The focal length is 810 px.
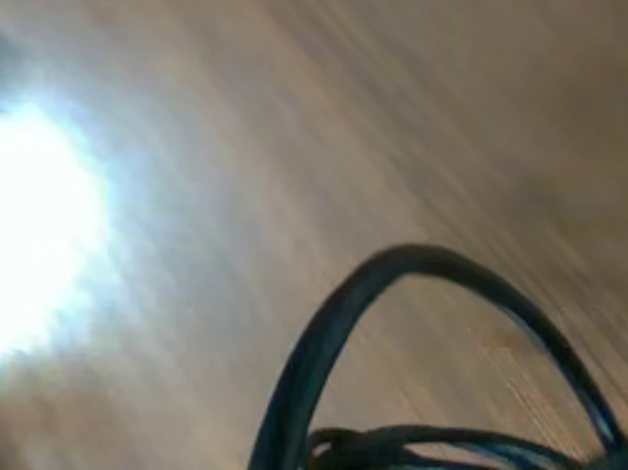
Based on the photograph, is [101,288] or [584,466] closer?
[584,466]

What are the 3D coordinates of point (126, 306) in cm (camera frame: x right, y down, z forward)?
(-11.1, 4.2, 47.0)

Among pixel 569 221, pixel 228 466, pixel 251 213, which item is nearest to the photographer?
pixel 569 221

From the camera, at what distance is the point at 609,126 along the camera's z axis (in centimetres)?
39.7

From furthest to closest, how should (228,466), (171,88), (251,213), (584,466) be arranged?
(171,88) → (251,213) → (228,466) → (584,466)

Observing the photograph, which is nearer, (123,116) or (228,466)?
(228,466)

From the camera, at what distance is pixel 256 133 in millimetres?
463

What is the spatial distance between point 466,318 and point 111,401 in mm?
208

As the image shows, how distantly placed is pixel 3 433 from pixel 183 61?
0.253 meters

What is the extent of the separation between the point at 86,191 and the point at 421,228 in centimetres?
21.1

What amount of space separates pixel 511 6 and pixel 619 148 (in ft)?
0.306

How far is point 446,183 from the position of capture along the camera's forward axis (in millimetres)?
419

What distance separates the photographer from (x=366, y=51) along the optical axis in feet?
1.475

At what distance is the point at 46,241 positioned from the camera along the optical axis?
0.499m

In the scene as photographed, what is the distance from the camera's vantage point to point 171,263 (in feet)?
1.524

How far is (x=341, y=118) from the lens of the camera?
0.447 meters

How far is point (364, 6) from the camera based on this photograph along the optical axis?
456 mm

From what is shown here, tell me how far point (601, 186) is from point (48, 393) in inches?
12.92

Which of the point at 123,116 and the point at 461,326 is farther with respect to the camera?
the point at 123,116

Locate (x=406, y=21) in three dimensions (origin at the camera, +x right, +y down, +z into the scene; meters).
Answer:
(0.049, -0.114, 0.445)

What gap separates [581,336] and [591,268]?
32 millimetres

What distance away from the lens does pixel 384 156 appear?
0.433 meters

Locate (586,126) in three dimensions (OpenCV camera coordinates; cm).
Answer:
(13.0, -5.2, 40.1)
